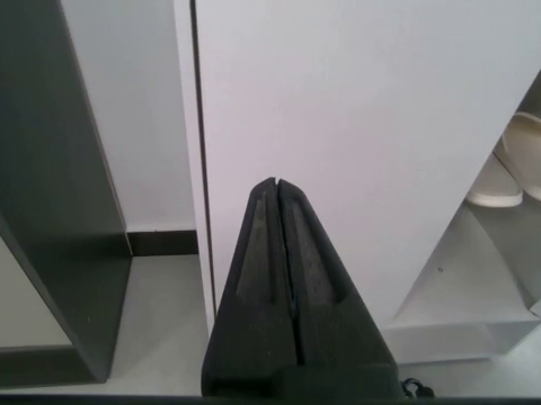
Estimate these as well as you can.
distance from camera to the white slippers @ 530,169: 0.402 m
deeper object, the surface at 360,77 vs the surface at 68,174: the surface at 68,174
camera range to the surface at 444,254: 0.568 m
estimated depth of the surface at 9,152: 0.296 m
